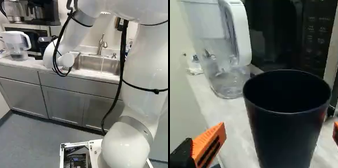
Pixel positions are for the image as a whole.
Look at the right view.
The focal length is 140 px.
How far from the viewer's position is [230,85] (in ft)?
1.330

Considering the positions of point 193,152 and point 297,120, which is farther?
point 193,152

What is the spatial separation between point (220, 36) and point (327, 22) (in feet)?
0.732

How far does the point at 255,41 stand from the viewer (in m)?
0.407

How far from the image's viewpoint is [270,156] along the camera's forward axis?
13.6cm

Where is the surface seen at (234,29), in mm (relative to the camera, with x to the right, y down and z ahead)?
(-35, -103, 281)

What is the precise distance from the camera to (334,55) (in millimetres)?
200

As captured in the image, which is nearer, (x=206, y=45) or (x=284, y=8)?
(x=284, y=8)

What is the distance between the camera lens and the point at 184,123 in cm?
85.4

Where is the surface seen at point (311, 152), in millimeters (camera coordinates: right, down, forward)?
(64, 77, 141)

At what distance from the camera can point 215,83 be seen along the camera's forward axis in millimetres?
411

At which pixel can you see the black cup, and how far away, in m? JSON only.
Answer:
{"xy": [287, 138], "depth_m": 0.115}

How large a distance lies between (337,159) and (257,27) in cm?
35.4

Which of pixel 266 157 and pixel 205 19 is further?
pixel 205 19

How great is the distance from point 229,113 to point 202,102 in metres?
0.099

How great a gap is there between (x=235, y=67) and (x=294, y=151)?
28.6cm

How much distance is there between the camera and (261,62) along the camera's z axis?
42.0 cm

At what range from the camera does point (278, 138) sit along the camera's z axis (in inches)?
4.60

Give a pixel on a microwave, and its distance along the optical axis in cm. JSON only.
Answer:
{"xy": [319, 15], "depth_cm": 20.7}
